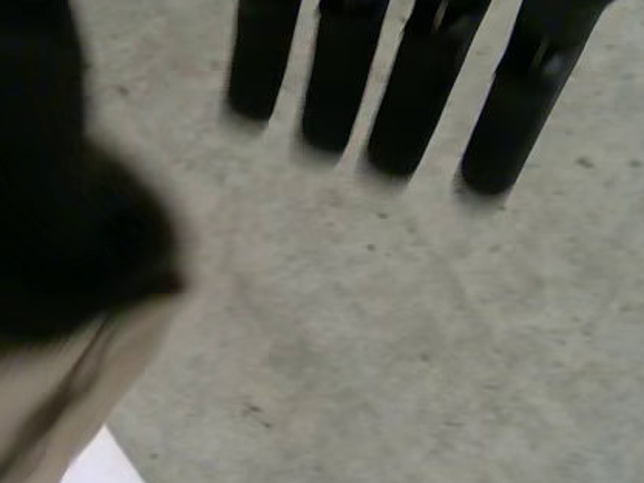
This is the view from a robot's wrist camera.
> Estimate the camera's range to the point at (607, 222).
51.5 centimeters.
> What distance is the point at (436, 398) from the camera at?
50.0 centimeters.
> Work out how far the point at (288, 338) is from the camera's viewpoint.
49.4 centimeters.
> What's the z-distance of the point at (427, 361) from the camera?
50.1 centimeters.
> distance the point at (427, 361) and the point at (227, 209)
20.4 centimeters.
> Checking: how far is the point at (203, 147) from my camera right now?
49.6 centimeters.
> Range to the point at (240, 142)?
49.8 centimeters.
